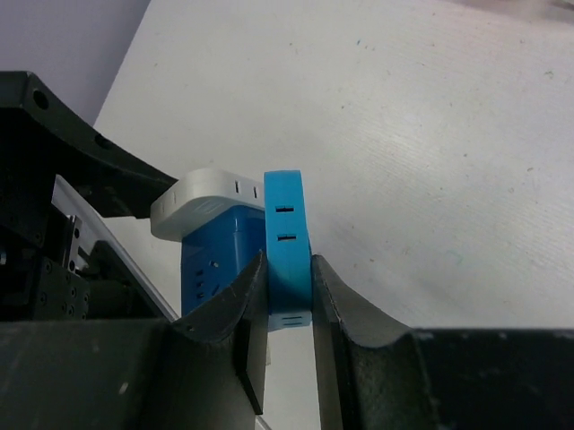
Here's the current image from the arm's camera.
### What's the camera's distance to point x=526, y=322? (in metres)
The estimated depth of point x=526, y=322 from the camera is 0.239 m.

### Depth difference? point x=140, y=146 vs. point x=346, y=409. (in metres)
Point x=140, y=146 is farther from the camera than point x=346, y=409 by 0.421 m.

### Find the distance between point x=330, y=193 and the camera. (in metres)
The depth of point x=330, y=193 is 0.326 m.

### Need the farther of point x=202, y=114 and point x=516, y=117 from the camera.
Of point x=202, y=114 and point x=516, y=117, the one with the larger depth is point x=202, y=114.

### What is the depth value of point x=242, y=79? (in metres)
Relative to the camera, point x=242, y=79 sits at a depth of 0.399 m.

